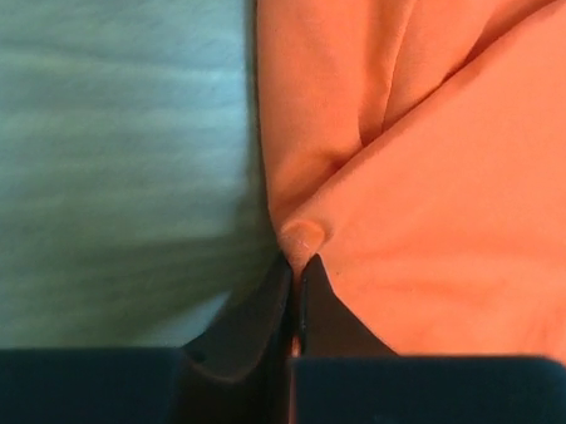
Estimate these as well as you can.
<question>Tell me how far into the scene pixel (405, 95) sits, measured from the camera. Reply in plain English.</question>
<answer>Maybe 15.2 cm.</answer>
<question>Report the depth difference of pixel (44, 176) with respect to pixel (290, 331). Reply in plain English.</question>
<answer>Close to 3.5 cm.</answer>
<question>From the camera's viewpoint, is pixel (541, 126) closer in than pixel (33, 39)?</question>
<answer>No.</answer>
<question>What's the as-the-crow-flies distance from pixel (541, 126) to pixel (176, 64)? Reply in plain English.</question>
<answer>The distance is about 14.1 cm.</answer>
<question>Judging from the image, how far is pixel (405, 95) from pixel (33, 39)? Reply in plain English.</question>
<answer>My estimate is 10.3 cm.</answer>
